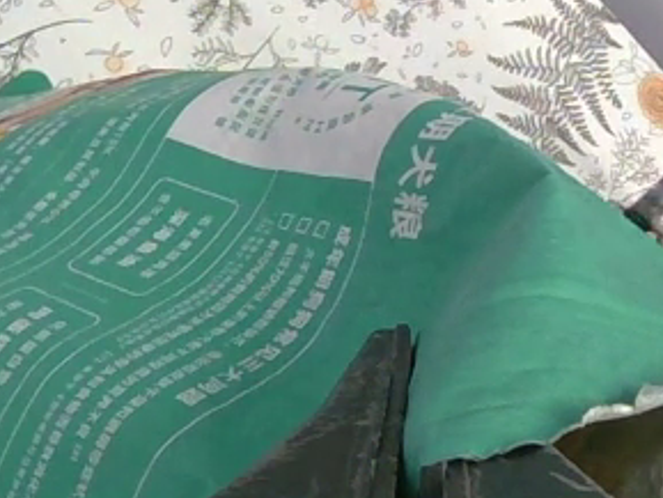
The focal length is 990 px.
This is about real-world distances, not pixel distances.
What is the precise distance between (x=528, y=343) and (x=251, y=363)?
0.189 feet

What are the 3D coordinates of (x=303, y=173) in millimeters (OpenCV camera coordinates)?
(-4, -13, 176)

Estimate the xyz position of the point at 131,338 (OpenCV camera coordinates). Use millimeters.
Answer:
(-34, 15, 175)

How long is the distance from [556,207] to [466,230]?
0.053 ft

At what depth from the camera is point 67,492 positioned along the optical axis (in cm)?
16.3

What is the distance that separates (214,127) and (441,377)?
3.71 inches

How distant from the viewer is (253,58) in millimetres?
531

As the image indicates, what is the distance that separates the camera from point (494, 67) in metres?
0.600

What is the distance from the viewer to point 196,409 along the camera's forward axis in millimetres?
160

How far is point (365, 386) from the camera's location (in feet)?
0.379

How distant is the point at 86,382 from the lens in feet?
0.567

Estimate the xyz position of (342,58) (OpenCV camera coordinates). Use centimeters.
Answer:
(0.8, -10.7, 55.5)

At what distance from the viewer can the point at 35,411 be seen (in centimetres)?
17.5

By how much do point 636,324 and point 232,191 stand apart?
83 millimetres

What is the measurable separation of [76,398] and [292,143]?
0.058 metres

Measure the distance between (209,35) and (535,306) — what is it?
1.407 ft

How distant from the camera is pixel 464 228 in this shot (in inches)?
5.89

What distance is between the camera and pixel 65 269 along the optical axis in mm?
193
